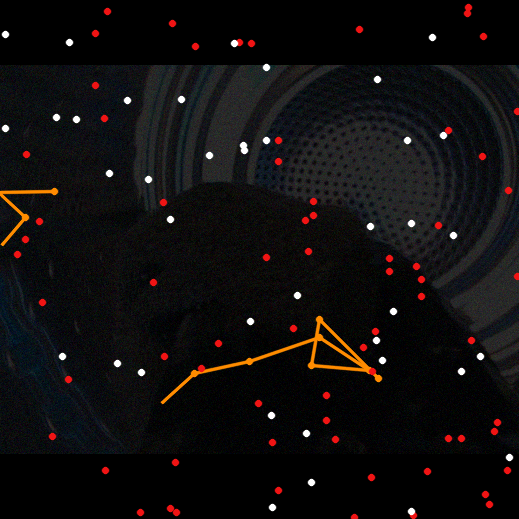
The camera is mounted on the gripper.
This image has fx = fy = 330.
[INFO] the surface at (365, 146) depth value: 431 mm
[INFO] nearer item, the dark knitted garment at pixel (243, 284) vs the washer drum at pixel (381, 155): the dark knitted garment
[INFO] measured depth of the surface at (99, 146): 369 mm
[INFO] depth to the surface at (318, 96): 429 mm
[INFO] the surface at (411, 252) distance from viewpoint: 442 mm
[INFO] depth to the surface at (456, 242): 434 mm
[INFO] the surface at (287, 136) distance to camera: 448 mm
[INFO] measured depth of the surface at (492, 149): 401 mm
